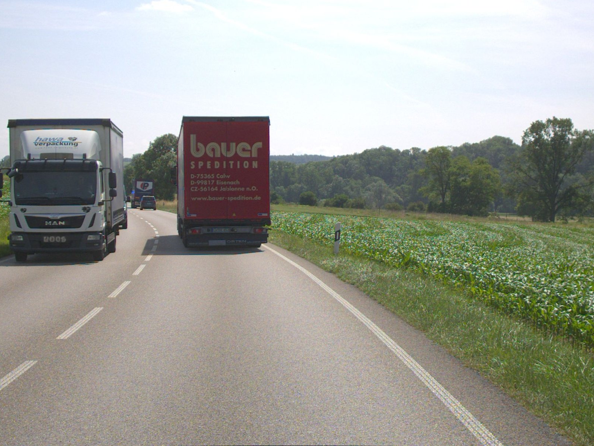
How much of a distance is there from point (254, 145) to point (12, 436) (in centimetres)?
2849

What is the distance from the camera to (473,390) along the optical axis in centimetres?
1038

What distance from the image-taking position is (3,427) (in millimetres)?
8506

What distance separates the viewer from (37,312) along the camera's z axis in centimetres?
1739

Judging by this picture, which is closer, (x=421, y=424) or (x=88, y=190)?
(x=421, y=424)

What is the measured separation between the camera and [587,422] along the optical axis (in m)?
8.44

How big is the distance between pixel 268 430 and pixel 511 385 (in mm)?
2865

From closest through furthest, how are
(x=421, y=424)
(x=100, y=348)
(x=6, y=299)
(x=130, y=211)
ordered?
1. (x=421, y=424)
2. (x=100, y=348)
3. (x=6, y=299)
4. (x=130, y=211)

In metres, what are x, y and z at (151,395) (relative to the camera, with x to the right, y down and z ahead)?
(-1.14, 1.34, 9.93)

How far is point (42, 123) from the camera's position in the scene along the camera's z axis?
33.4 meters

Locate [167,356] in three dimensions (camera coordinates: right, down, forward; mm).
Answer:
(-1261, 1296, 12407)

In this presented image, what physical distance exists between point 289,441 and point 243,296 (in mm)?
11637

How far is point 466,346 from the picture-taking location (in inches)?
512

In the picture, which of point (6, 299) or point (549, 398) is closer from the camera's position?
point (549, 398)

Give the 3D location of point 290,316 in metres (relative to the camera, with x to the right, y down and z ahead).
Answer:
(-0.08, 1.22, 16.74)

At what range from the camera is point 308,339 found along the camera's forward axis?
14057 millimetres

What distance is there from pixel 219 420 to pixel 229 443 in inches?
36.7

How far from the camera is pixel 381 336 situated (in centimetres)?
1429

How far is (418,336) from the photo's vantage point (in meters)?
14.4

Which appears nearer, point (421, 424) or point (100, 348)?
point (421, 424)

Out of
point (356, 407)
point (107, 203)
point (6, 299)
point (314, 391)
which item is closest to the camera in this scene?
point (356, 407)

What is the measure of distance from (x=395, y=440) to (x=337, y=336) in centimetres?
609

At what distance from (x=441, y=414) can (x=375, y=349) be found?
385cm
